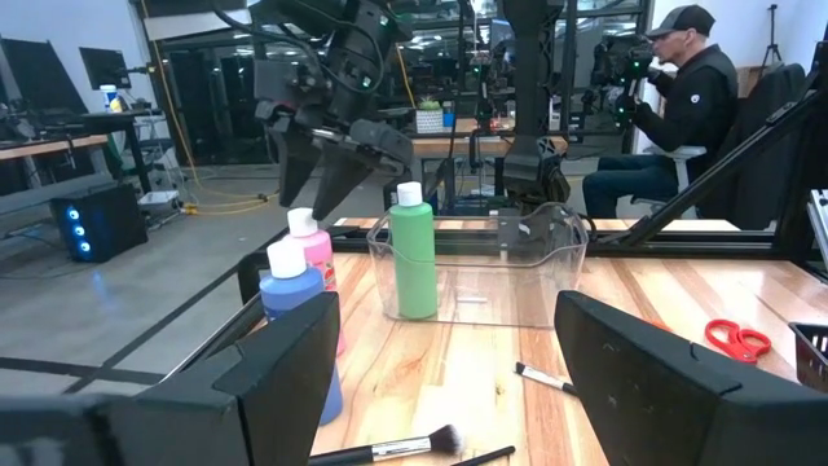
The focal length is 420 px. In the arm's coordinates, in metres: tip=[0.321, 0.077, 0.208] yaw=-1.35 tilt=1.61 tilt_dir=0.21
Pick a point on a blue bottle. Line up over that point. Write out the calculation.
Blue bottle: at (291, 285)
Spot straight below the gripper: below the image
Error right in the image ≈ -0.112 m
Error up in the image ≈ 0.197 m
Image right, in the arm's axes = (cos(yaw), sin(yaw)) = (cos(-1.35), sin(-1.35)) = (0.219, -0.976)
Image up, in the arm's axes = (-sin(yaw), cos(yaw)) = (0.976, 0.219)
Move = error right × image right + error up × image up = -0.112 × (0.219, -0.976) + 0.197 × (0.976, 0.219) = (0.168, 0.152) m
New position = tip + move = (0.321, 0.077) + (0.168, 0.152) = (0.489, 0.229) m
Distance to move = √(0.168² + 0.152²) = 0.227 m
Lined up before the move (within 0.02 m)? 0.227 ≥ 0.02, so no
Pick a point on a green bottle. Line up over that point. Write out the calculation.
Green bottle: at (412, 215)
Spot straight below the gripper: below the image
Error right in the image ≈ -0.020 m
Error up in the image ≈ 0.350 m
Image right, in the arm's axes = (cos(yaw), sin(yaw)) = (cos(-1.35), sin(-1.35)) = (0.219, -0.976)
Image up, in the arm's axes = (-sin(yaw), cos(yaw)) = (0.976, 0.219)
Move = error right × image right + error up × image up = -0.020 × (0.219, -0.976) + 0.350 × (0.976, 0.219) = (0.337, 0.096) m
New position = tip + move = (0.321, 0.077) + (0.337, 0.096) = (0.658, 0.173) m
Distance to move = √(0.337² + 0.096²) = 0.350 m
Lined up before the move (within 0.02 m)? 0.350 ≥ 0.02, so no
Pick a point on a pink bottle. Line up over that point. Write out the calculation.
Pink bottle: at (315, 238)
Spot straight below the gripper: below the image
Error right in the image ≈ -0.117 m
Error up in the image ≈ 0.303 m
Image right, in the arm's axes = (cos(yaw), sin(yaw)) = (cos(-1.35), sin(-1.35)) = (0.219, -0.976)
Image up, in the arm's axes = (-sin(yaw), cos(yaw)) = (0.976, 0.219)
Move = error right × image right + error up × image up = -0.117 × (0.219, -0.976) + 0.303 × (0.976, 0.219) = (0.270, 0.181) m
New position = tip + move = (0.321, 0.077) + (0.270, 0.181) = (0.591, 0.258) m
Distance to move = √(0.270² + 0.181²) = 0.325 m
Lined up before the move (within 0.02 m)? 0.325 ≥ 0.02, so no
